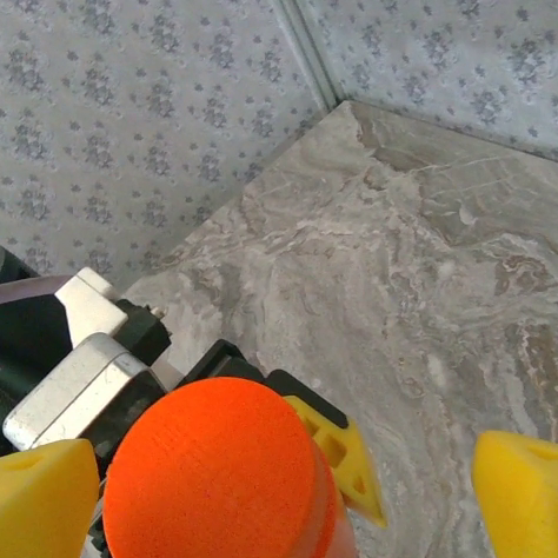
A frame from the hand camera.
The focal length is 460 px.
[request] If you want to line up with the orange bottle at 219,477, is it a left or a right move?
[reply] left
